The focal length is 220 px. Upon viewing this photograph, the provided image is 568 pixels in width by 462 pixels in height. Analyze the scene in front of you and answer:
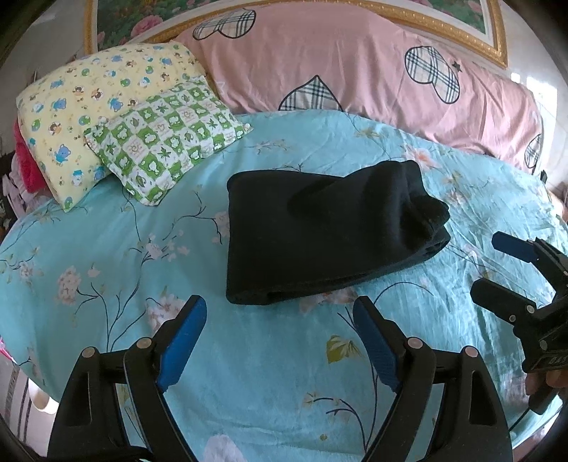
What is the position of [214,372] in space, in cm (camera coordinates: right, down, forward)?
(-5.2, 10.8, 14.6)

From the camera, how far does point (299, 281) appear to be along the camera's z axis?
0.165 meters

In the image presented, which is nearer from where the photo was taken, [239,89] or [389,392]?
[389,392]

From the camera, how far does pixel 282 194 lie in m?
0.221

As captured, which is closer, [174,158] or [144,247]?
[144,247]

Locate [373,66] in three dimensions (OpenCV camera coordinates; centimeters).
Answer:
(23.7, -43.4, 38.4)

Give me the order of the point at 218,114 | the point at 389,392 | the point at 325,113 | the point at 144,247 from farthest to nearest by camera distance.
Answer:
1. the point at 325,113
2. the point at 218,114
3. the point at 144,247
4. the point at 389,392

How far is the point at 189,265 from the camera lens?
0.754 feet

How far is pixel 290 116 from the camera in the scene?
1.640 feet

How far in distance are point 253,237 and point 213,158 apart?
0.304m

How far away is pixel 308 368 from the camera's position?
0.492ft

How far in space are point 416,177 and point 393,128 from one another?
1.232 ft

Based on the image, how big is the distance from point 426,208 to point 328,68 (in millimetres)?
461

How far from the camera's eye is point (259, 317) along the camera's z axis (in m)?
0.185

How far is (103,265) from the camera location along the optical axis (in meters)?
0.223

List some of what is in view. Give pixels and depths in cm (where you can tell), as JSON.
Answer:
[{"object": "yellow pillow", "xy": [82, 103]}, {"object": "pink pillow", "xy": [355, 67], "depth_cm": 40.1}, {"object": "pillows", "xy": [141, 141], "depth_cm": 31.5}]

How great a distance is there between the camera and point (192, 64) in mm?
439

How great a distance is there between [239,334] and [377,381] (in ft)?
0.405
